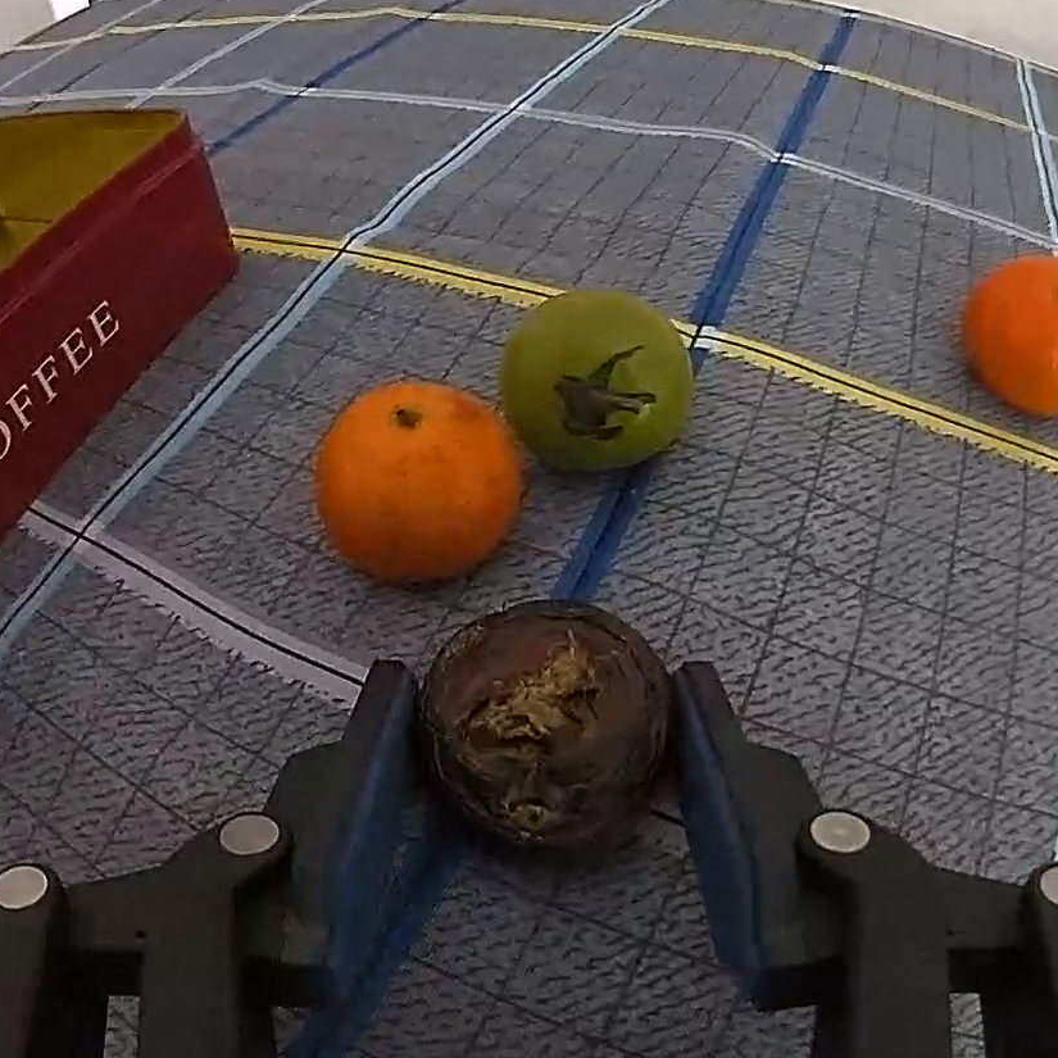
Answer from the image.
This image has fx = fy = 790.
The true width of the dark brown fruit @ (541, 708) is 3.5 centimeters.
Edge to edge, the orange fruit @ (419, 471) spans 3.6 centimeters.
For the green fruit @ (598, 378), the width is 3.6 centimeters.
